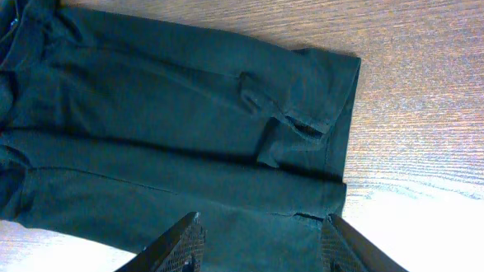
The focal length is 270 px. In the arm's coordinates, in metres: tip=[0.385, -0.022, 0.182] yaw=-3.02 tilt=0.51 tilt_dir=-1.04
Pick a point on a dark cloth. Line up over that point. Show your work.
Dark cloth: at (171, 119)
Spot straight below the gripper: (301, 168)
Offset right in the picture ≈ -0.154 m
Offset up in the picture ≈ 0.053 m
Picture right, in the arm's axes = (cos(yaw), sin(yaw)) = (cos(-3.02), sin(-3.02)) = (-0.993, -0.121)
Picture up, in the arm's axes = (-sin(yaw), cos(yaw)) = (0.121, -0.993)
Move = offset right × picture right + offset up × picture up = -0.154 × (-0.993, -0.121) + 0.053 × (0.121, -0.993) = (0.159, -0.034) m
Goal = tip + move = (0.385, -0.022) + (0.159, -0.034) = (0.544, -0.056) m
Distance to move = √(0.159² + (-0.034)²) = 0.163 m
Already lined up (within 0.02 m)? 0.163 ≥ 0.02, so no
